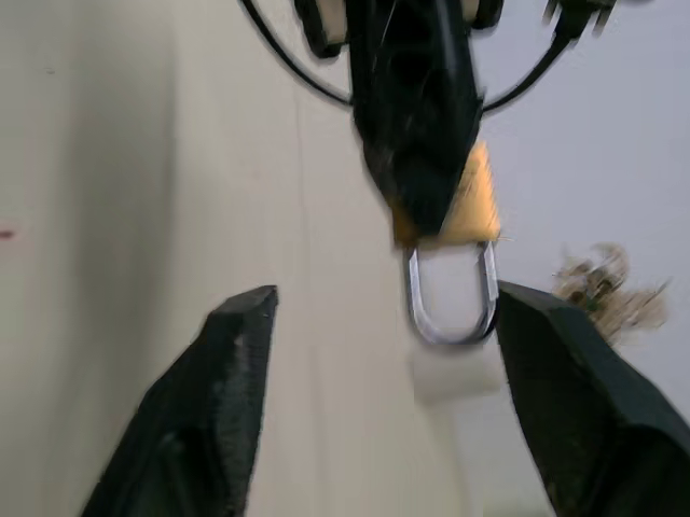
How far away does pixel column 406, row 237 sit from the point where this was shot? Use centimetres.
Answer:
9.4 cm
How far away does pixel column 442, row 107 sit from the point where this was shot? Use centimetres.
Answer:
8.7 cm
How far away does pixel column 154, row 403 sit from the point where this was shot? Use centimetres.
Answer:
6.4 cm
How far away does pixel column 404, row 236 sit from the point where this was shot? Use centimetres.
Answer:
9.4 cm
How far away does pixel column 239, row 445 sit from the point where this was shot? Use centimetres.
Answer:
7.0 cm
